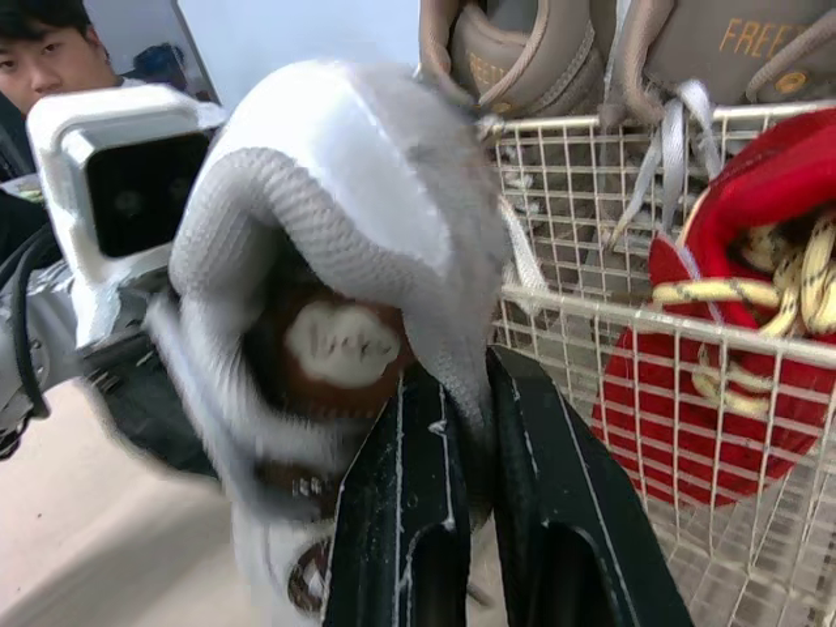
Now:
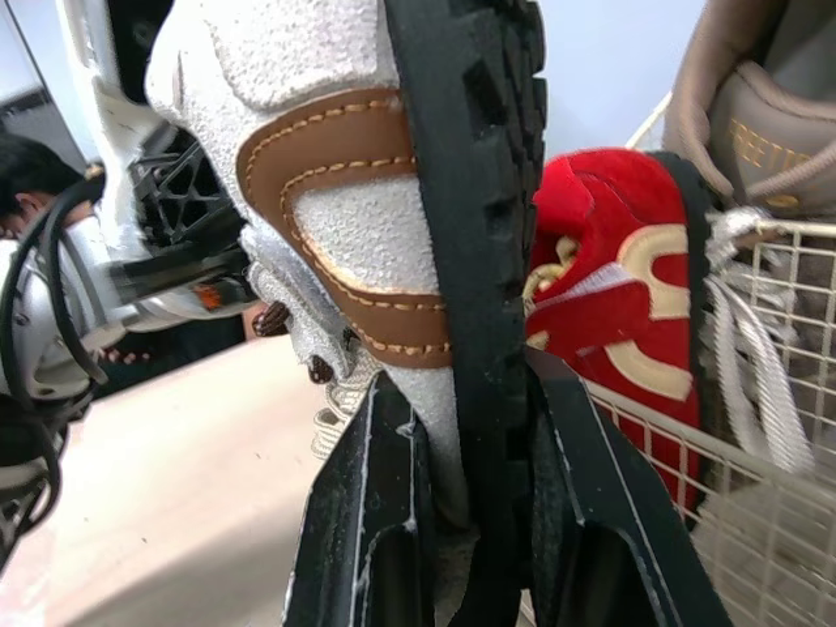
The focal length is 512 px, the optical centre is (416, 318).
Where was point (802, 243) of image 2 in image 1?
[521, 138]
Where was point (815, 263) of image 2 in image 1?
[532, 151]
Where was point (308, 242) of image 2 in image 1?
moved
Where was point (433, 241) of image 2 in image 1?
moved
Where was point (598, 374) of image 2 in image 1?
hidden
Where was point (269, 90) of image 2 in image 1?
moved
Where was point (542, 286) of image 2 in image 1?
hidden
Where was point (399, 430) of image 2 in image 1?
on the gripper
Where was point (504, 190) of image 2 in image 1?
moved
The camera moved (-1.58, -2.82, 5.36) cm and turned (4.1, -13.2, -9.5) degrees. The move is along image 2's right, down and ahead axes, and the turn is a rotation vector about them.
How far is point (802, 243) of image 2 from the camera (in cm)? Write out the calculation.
In image 1: (521, 138)
Lens distortion: too large to triangulate
Estimated depth ≈ 16.9 cm
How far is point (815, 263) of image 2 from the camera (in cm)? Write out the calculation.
In image 1: (532, 151)
Lens distortion: too large to triangulate
Estimated depth ≈ 16.8 cm
